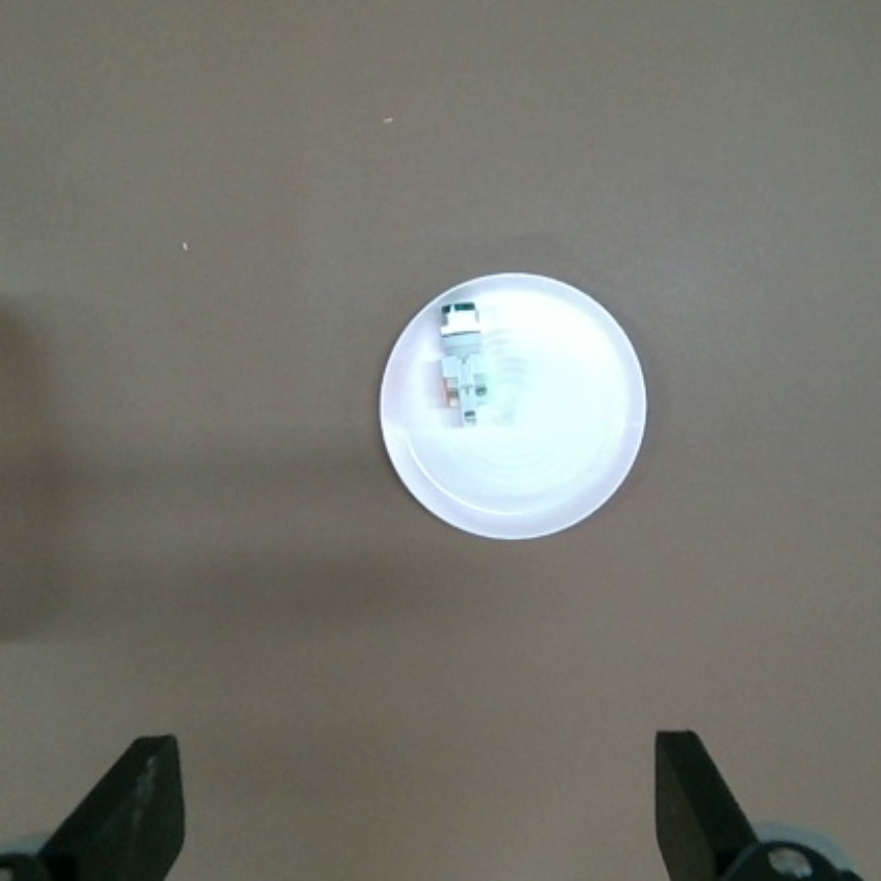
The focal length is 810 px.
[request] What's the camera depth reading for the pink plate at column 513, row 409? Answer in a sentence.
[reply] Its depth is about 577 mm.
[request] Does the pink plate at column 513, row 409 have a width larger than 400 mm? Reply YES or NO.
[reply] NO
